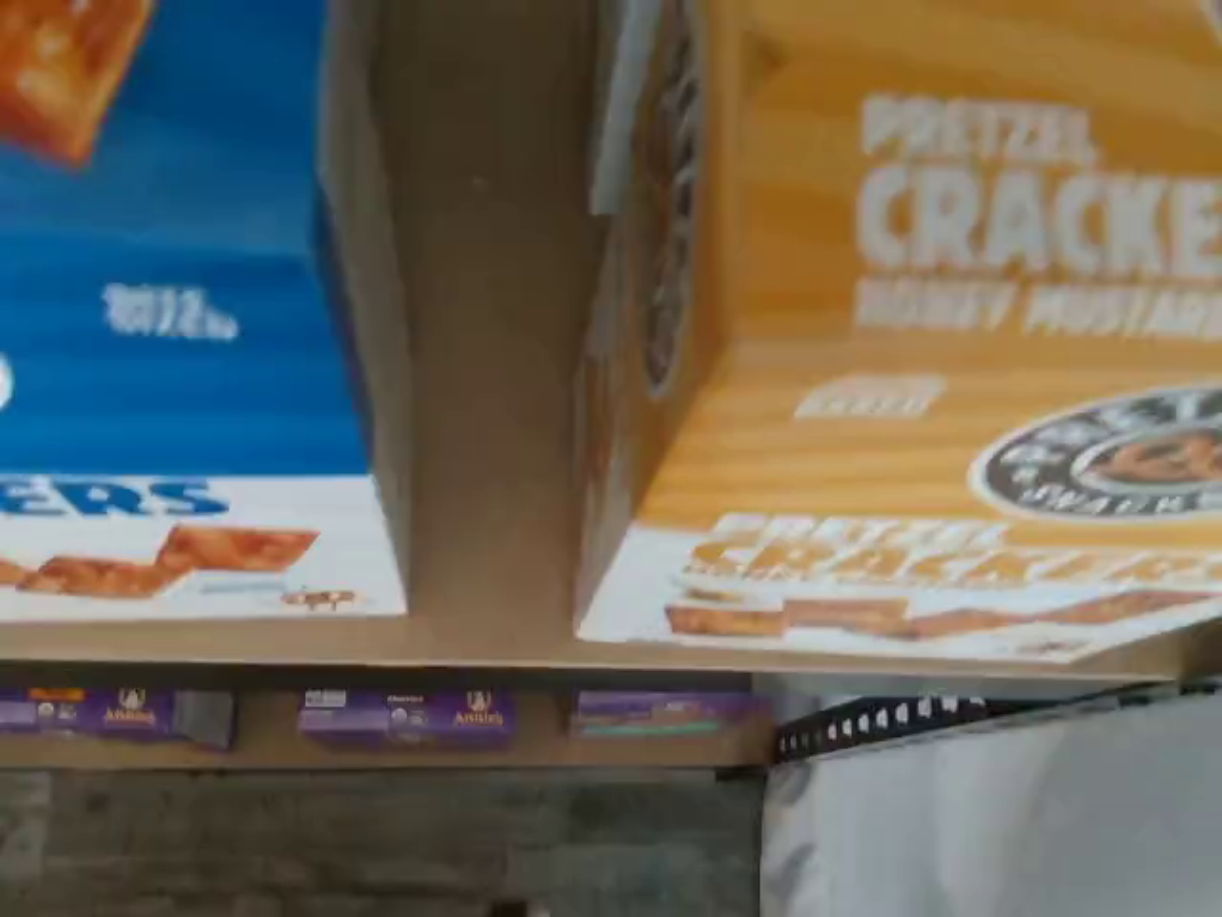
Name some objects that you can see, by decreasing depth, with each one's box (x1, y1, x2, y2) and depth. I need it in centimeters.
- purple box: [571, 692, 760, 736], 81.4 cm
- purple box: [298, 690, 516, 747], 75.2 cm
- purple box: [0, 688, 235, 751], 72.8 cm
- blue cracker box: [0, 0, 409, 621], 13.7 cm
- orange pretzel cracker box: [579, 0, 1222, 661], 12.3 cm

